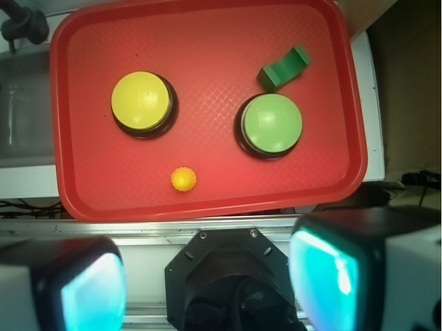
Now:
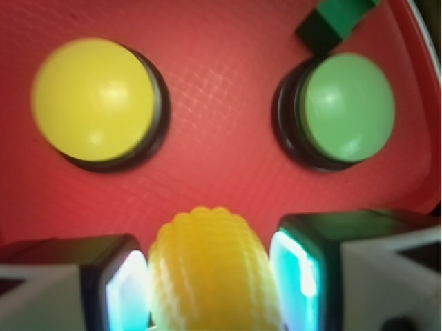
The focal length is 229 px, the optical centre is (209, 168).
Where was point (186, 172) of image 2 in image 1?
[180, 146]
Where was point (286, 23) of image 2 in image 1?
[251, 72]
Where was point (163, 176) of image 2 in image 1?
[167, 146]
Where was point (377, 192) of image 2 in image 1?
[298, 181]
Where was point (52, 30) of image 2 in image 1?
[123, 60]
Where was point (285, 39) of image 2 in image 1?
[249, 81]
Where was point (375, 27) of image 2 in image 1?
[314, 77]
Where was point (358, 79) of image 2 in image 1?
[279, 107]
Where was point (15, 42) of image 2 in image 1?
[102, 62]
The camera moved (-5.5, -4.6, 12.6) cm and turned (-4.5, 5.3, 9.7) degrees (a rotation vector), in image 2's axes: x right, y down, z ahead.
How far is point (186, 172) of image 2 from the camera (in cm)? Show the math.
Same point in image 1: (180, 146)
Lens distortion: small
Without the rotation = (180, 146) rotated by (4.5, -5.3, -9.7) degrees = (153, 134)
Disparity in y = 134 - 172 = -38 px
Pixels from centre = 134 - 168 = -34 px
Depth = (focal length * move down - pixels from centre * move ahead) / disparity = (229 * (-4.6) - (-34) * 12.6) / (-38) = (-1053.4 - (-428.4)) / (-38) = -625 / (-38) = 16.4 cm
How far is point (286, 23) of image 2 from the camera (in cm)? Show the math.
Same point in image 1: (251, 72)
Lens distortion: too large to triangulate
Depth: about 17.0 cm
